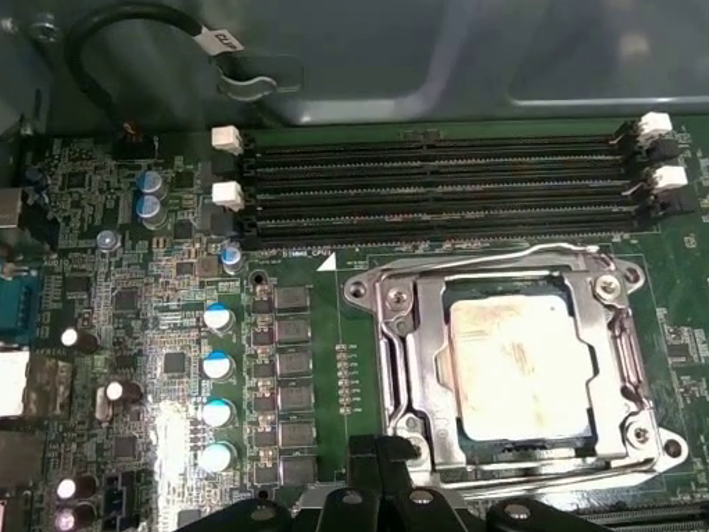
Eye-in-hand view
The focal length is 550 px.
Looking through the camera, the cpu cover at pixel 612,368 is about 17cm away.
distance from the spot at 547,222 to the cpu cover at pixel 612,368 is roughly 5cm
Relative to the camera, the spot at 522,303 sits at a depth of 18cm.
